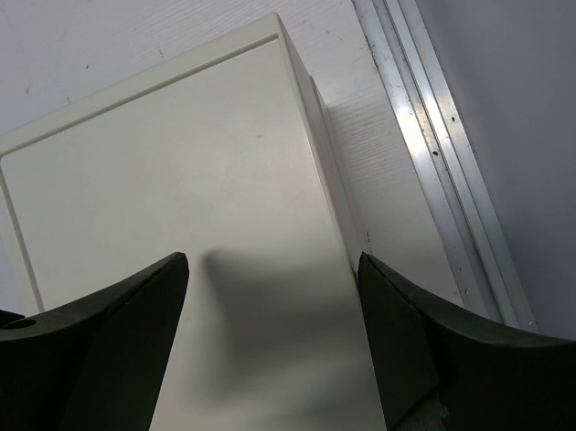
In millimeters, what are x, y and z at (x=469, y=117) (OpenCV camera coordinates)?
(150, -81, 295)

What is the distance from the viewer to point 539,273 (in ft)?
0.910

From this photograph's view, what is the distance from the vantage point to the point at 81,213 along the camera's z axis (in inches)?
6.78

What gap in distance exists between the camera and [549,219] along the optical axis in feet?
0.837

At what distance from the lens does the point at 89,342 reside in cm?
7.5

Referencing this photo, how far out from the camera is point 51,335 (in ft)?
0.210

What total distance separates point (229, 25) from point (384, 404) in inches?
12.45

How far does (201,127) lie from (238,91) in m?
0.022

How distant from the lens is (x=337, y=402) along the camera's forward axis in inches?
5.86

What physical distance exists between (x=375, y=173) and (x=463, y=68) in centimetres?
10.8

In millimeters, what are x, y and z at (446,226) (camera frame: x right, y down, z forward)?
(133, 10, 300)

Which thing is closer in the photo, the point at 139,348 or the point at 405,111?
the point at 139,348

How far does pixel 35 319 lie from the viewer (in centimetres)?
7.9

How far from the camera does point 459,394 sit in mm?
64

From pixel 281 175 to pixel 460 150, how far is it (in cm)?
21.5

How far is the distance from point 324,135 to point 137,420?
15.4cm

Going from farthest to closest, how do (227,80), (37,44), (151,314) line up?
(37,44) > (227,80) > (151,314)

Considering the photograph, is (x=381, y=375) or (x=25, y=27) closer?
(x=381, y=375)

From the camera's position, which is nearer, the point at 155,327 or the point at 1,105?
the point at 155,327

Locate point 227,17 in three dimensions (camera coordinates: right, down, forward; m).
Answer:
(-0.054, -0.174, 0.315)

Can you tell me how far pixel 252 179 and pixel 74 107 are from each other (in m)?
0.095

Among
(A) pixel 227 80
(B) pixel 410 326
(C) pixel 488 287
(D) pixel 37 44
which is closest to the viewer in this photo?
(B) pixel 410 326

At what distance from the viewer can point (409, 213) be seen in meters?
0.290
